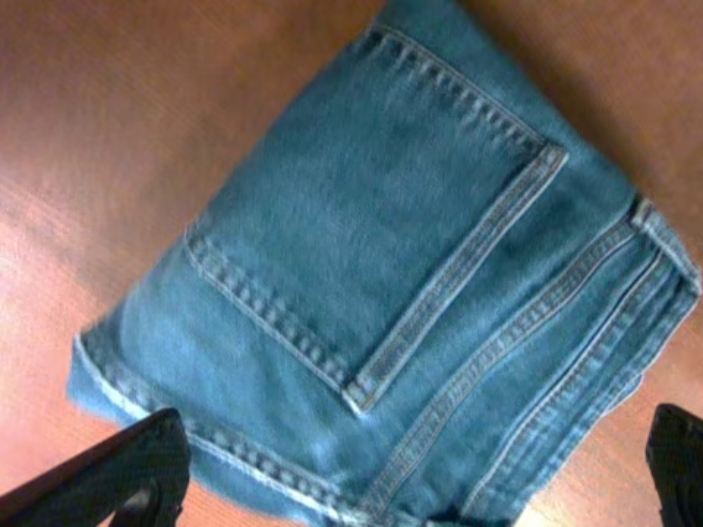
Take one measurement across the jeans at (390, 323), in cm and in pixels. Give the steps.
Actual span ≈ 22.4 cm
Opposite edges: (230, 496), (570, 131)
Apparent span = √((570 − 230)² + (496 − 131)²) = 499 px
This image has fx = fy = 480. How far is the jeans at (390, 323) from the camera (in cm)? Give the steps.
Depth = focal length × actual span / apparent span = 480 × 22.4 / 499 = 21.5 cm
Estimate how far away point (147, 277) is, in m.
0.203
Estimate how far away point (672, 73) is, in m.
0.262
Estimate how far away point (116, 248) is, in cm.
23.1
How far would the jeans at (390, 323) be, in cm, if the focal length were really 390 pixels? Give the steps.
Depth = focal length × actual span / apparent span = 390 × 22.4 / 499 = 17.5 cm
